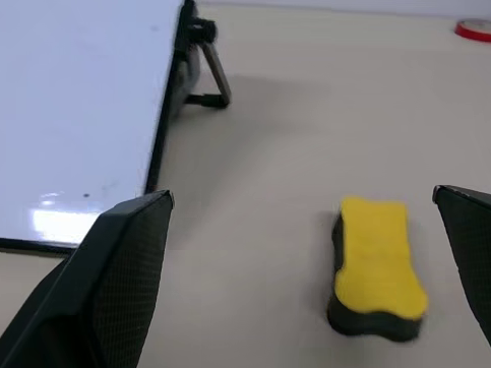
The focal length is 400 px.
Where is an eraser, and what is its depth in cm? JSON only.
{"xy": [378, 269], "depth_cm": 17.0}
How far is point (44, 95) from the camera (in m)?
0.212
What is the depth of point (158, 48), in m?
0.220
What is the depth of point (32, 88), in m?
0.213
